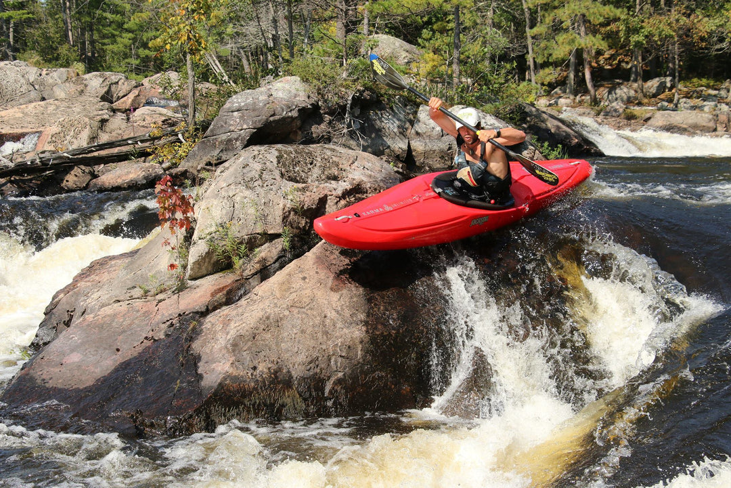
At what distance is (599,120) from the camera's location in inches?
670

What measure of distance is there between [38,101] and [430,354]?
17.8 metres

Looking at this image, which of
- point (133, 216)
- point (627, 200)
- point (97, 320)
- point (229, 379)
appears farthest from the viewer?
point (133, 216)

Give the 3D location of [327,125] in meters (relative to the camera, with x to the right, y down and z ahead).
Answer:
(-0.65, -2.05, 8.79)

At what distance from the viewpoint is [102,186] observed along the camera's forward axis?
9.44 m

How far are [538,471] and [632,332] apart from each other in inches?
77.1

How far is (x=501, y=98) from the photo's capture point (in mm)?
11328

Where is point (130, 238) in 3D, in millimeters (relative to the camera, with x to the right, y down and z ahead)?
(-3553, -87, 7684)

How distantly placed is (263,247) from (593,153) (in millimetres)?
10495

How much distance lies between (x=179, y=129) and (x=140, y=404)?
7679mm

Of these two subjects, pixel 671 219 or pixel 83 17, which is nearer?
pixel 671 219

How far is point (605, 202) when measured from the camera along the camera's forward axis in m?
6.40

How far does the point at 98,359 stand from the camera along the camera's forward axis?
3914 millimetres

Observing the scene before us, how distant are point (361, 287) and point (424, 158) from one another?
5.50 m

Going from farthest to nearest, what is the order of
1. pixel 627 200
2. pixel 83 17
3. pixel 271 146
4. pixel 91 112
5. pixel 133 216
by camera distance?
pixel 83 17, pixel 91 112, pixel 133 216, pixel 627 200, pixel 271 146

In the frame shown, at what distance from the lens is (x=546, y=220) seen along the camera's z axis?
17.9 feet

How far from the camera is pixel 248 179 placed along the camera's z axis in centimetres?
500

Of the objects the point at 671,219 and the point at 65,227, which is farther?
the point at 65,227

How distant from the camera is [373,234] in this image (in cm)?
430

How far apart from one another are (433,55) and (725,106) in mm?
11820

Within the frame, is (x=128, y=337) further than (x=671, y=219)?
No

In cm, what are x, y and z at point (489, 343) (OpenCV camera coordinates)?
(102, 83, 421)

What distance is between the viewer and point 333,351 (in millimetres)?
3832
